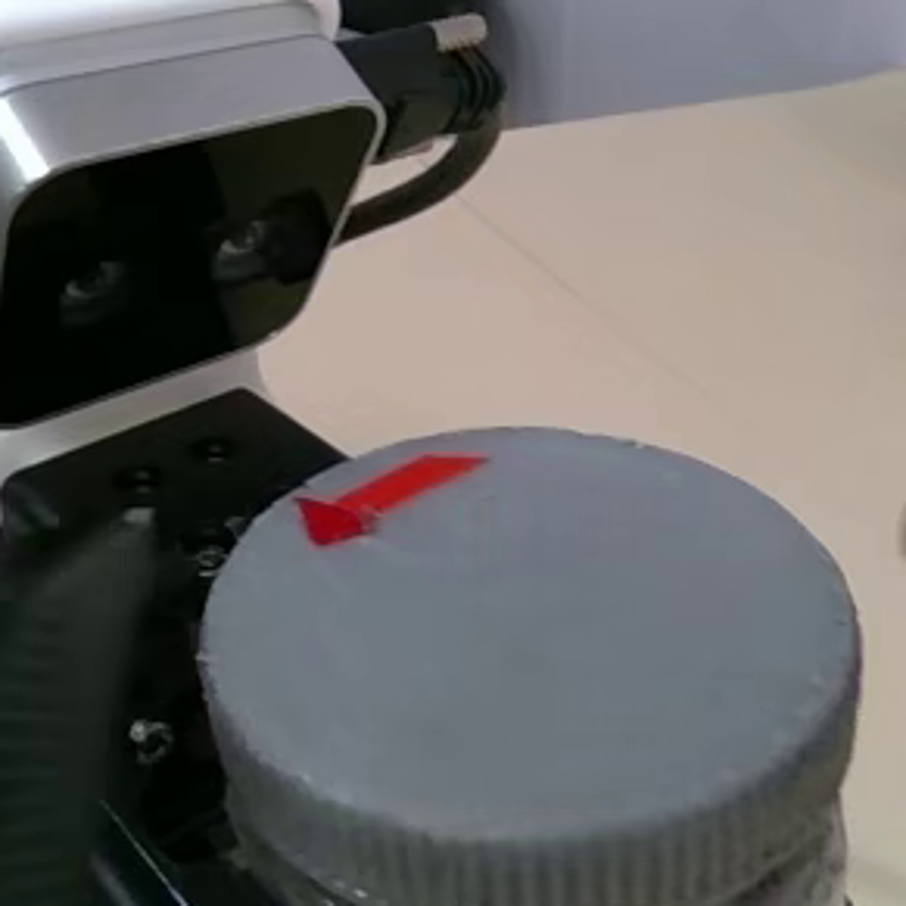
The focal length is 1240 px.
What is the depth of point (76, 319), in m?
0.124
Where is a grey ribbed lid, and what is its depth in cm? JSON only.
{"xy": [543, 708], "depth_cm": 7.7}
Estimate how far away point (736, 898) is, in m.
0.078
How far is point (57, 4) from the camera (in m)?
0.109
